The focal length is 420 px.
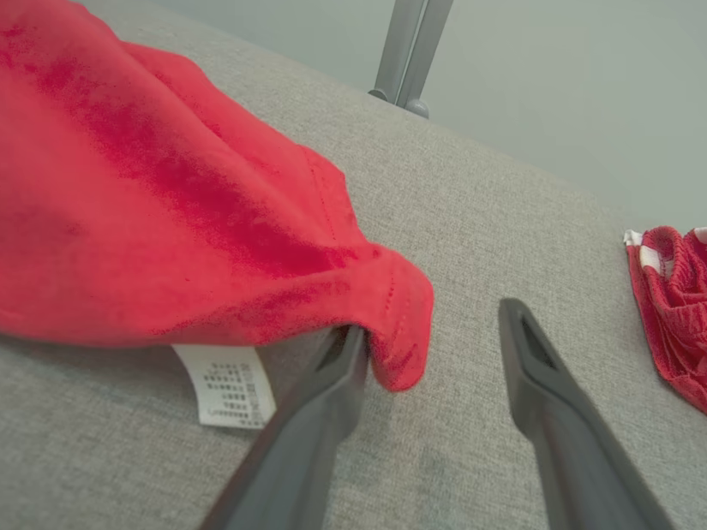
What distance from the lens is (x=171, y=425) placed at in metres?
0.136

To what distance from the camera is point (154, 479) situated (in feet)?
0.414

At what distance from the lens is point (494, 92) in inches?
24.06

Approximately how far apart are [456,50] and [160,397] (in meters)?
0.610

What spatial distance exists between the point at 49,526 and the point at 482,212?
0.233m

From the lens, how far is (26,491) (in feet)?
0.391

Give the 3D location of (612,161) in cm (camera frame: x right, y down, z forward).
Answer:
(40.1, -16.3, 60.9)

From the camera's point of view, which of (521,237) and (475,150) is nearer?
(521,237)

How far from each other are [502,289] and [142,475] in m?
0.166

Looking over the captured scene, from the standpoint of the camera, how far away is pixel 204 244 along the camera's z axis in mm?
143

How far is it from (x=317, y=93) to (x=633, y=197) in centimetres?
57.1

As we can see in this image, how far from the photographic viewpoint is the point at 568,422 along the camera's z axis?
6.7 centimetres

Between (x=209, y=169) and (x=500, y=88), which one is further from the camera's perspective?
(x=500, y=88)

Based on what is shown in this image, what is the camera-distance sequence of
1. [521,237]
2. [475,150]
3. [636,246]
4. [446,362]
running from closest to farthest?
[446,362], [521,237], [636,246], [475,150]

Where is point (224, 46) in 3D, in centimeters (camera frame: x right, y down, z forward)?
(-9.5, -16.2, 33.2)

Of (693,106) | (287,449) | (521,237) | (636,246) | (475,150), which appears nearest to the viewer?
(287,449)

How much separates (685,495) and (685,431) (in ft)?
0.109

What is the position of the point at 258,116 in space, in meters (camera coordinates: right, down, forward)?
(-0.055, -0.088, 0.263)

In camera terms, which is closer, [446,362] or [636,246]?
[446,362]

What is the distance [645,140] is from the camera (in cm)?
57.4

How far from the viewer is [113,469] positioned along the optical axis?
126 millimetres

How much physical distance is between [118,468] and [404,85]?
25.32 inches

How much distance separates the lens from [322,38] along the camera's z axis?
25.21 inches
